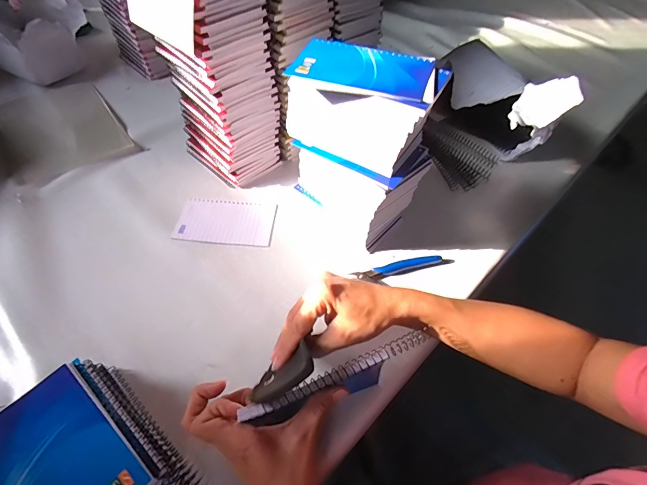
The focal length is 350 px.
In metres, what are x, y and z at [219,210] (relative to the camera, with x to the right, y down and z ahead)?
(-0.149, -0.047, 0.504)

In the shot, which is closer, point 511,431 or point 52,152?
point 511,431

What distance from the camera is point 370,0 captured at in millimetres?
482

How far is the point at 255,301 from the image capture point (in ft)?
1.385

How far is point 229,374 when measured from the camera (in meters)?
0.369

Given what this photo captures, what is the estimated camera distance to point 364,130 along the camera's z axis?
349mm

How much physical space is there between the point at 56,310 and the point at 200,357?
0.181 meters

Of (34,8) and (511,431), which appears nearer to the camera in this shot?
(511,431)

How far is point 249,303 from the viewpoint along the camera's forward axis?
0.421m

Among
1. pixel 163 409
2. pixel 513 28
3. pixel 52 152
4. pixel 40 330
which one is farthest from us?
pixel 513 28

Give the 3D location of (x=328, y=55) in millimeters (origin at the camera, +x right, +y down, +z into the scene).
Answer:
(5, -188, 353)

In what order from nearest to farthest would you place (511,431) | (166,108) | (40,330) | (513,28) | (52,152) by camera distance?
(40,330) → (511,431) → (52,152) → (166,108) → (513,28)

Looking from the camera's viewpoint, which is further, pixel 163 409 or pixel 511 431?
pixel 511 431

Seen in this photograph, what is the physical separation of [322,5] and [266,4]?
0.258 ft

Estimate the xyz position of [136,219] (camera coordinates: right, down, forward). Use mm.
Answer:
(-254, -31, 478)

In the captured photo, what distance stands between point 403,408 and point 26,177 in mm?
645

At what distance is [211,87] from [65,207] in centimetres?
27.3

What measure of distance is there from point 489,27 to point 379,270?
0.802m

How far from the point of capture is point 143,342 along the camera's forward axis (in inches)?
15.40

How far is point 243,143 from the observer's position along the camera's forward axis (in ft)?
1.620

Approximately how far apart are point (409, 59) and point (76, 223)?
462 mm

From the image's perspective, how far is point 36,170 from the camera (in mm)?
532

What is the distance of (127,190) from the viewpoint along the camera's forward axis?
1.678 ft
